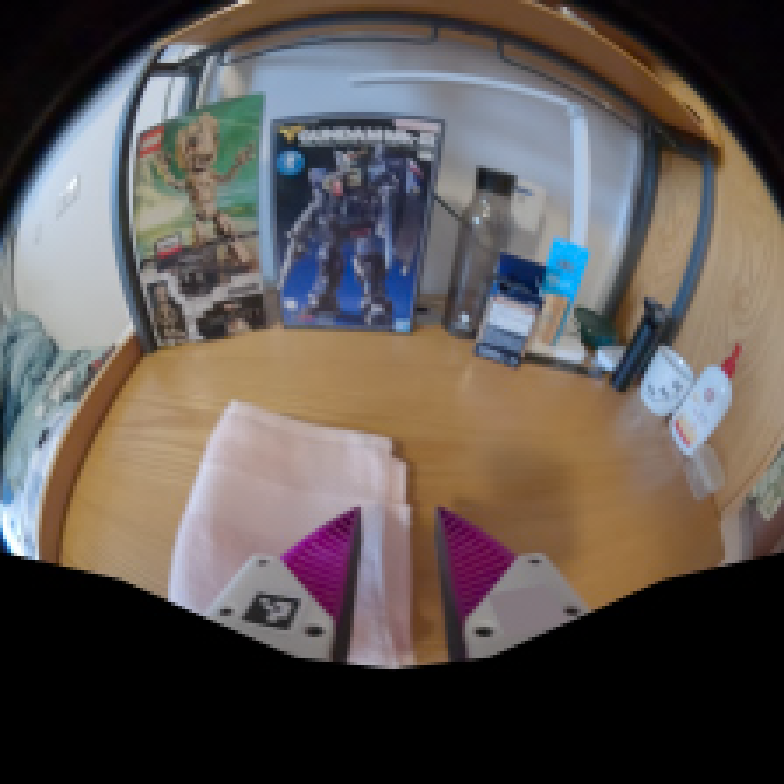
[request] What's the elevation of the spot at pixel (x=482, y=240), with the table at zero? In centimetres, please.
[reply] 15.5 cm
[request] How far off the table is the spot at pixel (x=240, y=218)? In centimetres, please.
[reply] 17.4 cm
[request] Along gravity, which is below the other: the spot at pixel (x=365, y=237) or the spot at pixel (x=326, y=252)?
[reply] the spot at pixel (x=326, y=252)
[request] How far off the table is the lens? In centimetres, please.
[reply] 24.8 cm
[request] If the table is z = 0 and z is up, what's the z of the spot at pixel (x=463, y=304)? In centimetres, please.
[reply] 5.5 cm
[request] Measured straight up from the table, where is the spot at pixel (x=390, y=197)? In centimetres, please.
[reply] 20.0 cm
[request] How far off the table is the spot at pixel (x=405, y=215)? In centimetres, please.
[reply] 17.8 cm
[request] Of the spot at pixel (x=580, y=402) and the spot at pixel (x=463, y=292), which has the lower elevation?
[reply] the spot at pixel (x=580, y=402)
